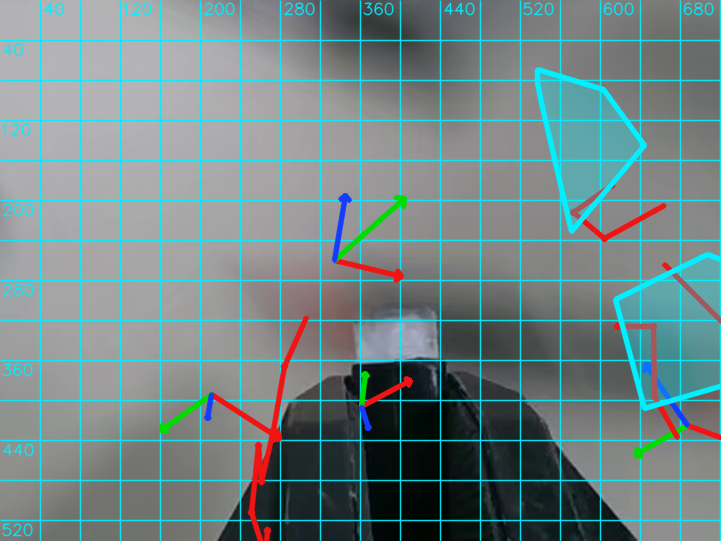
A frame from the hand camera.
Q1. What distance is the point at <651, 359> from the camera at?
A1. approximately 19.1cm

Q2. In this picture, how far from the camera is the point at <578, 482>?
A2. approximately 7.1cm

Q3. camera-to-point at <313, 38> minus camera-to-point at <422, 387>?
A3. approximately 16.6cm

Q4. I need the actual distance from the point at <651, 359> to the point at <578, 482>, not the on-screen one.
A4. approximately 13.1cm

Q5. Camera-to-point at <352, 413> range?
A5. approximately 8.6cm

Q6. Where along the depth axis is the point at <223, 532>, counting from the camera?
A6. approximately 6.8cm

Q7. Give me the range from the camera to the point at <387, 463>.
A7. approximately 9.1cm

